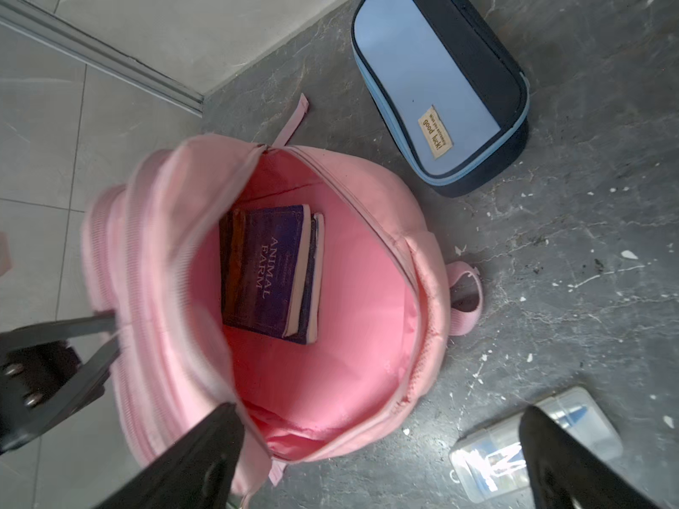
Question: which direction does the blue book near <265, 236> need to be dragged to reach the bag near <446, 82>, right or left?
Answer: right

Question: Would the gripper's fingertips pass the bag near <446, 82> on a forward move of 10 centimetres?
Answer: No

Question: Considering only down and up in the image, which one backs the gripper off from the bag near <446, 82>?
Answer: down

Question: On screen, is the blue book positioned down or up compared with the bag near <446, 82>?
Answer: down

